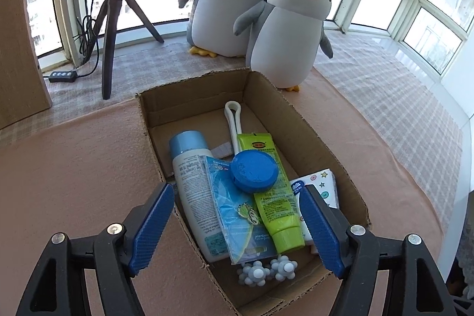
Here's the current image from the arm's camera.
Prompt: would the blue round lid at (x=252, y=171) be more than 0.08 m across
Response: no

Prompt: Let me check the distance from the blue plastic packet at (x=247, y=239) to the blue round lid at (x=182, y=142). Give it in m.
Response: 0.123

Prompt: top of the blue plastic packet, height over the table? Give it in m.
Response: 0.057

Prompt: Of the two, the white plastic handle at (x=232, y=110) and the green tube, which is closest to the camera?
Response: green tube

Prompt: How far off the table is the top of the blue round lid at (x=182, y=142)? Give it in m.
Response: 0.040

